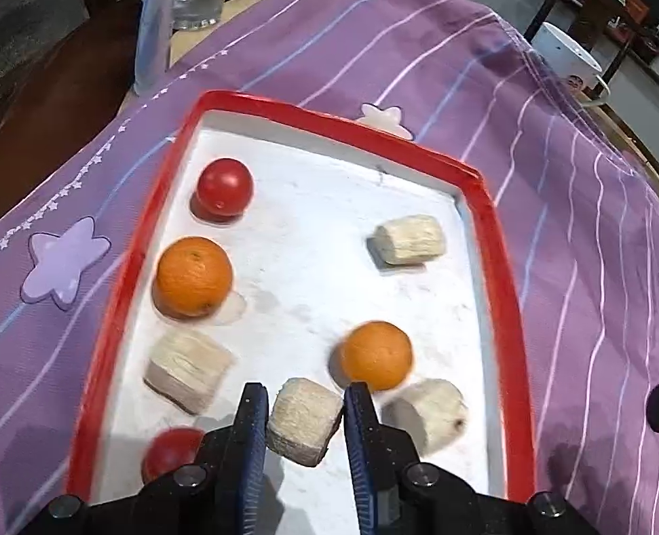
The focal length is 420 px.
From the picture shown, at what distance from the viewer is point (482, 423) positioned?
8.35 inches

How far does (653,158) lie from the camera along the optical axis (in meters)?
0.784

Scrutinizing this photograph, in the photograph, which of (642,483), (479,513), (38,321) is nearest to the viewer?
(479,513)

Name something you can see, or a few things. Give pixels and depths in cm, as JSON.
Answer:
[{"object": "pale chunk", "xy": [304, 420], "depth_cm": 10.4}, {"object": "oranges", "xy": [192, 276], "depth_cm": 17.2}]

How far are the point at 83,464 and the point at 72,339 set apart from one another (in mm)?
74

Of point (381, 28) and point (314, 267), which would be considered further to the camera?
point (381, 28)

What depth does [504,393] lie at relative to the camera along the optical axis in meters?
0.212

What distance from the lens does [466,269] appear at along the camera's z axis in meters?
0.267

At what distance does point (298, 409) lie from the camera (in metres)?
0.105

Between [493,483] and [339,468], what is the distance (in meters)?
0.090

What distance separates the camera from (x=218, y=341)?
188 millimetres

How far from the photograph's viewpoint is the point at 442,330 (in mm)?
235

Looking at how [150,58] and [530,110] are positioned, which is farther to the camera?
[530,110]

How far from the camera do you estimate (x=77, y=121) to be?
26.7 cm

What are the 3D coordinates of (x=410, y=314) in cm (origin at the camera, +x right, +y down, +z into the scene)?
(4.6, 2.7, 23.3)

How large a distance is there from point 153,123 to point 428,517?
0.270 m

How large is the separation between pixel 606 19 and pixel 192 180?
5.174 feet

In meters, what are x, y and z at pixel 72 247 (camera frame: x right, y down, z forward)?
(-0.145, -0.013, 0.205)
